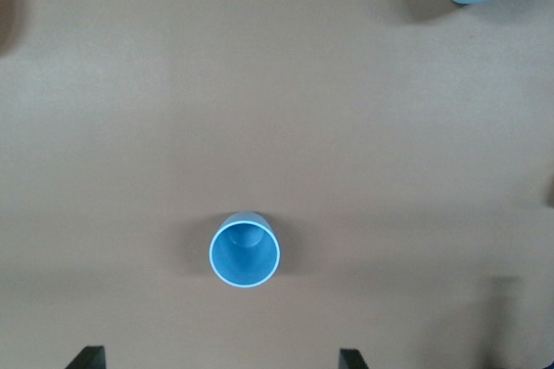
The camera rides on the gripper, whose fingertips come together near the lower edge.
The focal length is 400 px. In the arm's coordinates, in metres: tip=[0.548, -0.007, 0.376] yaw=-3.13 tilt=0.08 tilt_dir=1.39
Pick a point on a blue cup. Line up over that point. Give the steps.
Blue cup: pixel (243, 252)
Going straight down, the gripper lands at: (245, 204)
Gap right in the image ≈ -0.003 m
Gap up in the image ≈ -0.062 m
Image right, in the arm's axes = (cos(yaw), sin(yaw)) = (cos(-3.13), sin(-3.13)) = (-1.000, -0.012)
Image up, in the arm's axes = (-sin(yaw), cos(yaw)) = (0.012, -1.000)
Move = gap right · image right + gap up · image up = -0.003 · (-1.000, -0.012) + (-0.062) · (0.012, -1.000) = (0.002, 0.062) m
Target = tip + move = (0.548, -0.007) + (0.002, 0.062) = (0.550, 0.055) m
Length of the move = √(0.002² + 0.062²) = 0.062 m
Already lined up (within 0.02 m)? 0.062 ≥ 0.02, so no
